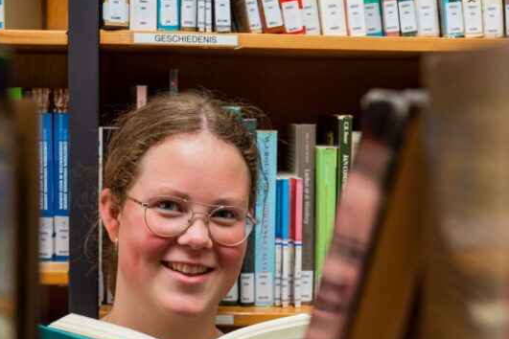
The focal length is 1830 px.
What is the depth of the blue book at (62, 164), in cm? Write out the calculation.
Edges: (61, 88), (61, 261)
Real size ~ 20.8 cm
Size in the image = 261 - 88 = 173 px
Distance from the camera = focal length * real size / size in the image = 1830 * 20.8 / 173 = 220.0 cm
